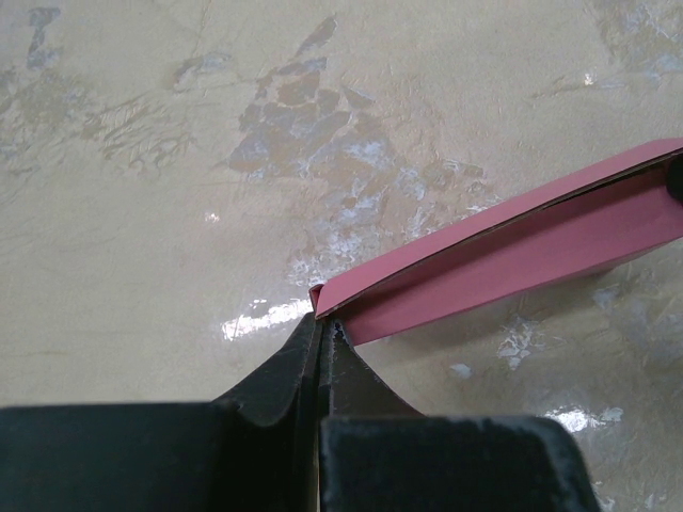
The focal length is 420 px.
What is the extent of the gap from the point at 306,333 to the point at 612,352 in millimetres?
157

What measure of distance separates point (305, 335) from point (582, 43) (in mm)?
222

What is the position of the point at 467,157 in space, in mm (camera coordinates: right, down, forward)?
(66, -56, 229)

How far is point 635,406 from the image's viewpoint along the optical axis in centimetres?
19.0

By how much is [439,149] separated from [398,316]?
0.129 meters

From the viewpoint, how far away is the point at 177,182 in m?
0.273

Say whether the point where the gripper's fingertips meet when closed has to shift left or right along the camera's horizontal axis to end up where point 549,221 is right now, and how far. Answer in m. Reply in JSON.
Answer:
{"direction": "right", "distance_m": 0.071}

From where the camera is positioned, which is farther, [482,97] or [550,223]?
[482,97]

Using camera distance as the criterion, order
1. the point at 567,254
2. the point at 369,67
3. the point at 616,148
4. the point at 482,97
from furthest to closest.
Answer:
the point at 369,67
the point at 482,97
the point at 616,148
the point at 567,254

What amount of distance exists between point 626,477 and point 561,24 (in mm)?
233

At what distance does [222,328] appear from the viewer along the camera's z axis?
248mm

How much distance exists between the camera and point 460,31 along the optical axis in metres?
0.242

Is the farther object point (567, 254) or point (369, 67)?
point (369, 67)

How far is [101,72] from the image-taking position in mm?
307

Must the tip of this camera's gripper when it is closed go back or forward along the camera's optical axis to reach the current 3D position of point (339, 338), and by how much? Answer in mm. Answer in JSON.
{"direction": "back", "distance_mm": 28}

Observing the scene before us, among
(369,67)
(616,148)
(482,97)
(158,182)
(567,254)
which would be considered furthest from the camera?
(158,182)

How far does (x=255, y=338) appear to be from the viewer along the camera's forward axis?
0.241m

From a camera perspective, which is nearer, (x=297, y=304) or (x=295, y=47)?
(x=297, y=304)

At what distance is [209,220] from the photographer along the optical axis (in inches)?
10.34

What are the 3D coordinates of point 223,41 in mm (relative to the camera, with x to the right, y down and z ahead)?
(-86, -150, 284)

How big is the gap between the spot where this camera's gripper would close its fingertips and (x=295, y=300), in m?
0.094

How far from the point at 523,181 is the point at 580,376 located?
0.331 feet

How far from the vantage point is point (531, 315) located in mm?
207

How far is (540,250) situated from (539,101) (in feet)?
0.435

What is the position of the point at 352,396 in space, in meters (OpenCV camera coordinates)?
(0.001, 0.027, 0.081)

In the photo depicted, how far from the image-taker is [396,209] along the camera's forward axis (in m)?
0.234

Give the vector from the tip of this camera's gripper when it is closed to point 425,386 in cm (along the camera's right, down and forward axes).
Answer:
(4.8, 4.1, 6.6)
